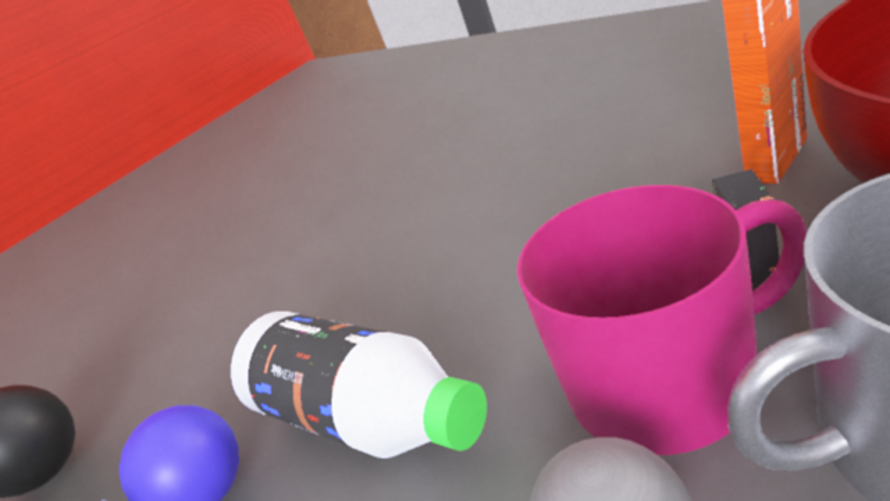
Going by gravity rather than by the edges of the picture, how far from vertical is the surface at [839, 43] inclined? ~4 degrees
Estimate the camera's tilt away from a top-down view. ~60 degrees
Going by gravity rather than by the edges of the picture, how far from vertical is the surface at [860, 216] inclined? ~0 degrees
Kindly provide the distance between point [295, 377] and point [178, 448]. ~6 cm
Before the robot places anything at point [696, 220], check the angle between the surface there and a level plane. ~89 degrees
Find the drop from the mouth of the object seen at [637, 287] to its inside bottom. ~7 cm
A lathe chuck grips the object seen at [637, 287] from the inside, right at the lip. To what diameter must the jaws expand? ~9 cm
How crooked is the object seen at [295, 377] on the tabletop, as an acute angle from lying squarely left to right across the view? ~35 degrees
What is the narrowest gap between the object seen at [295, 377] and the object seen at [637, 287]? ~3 cm
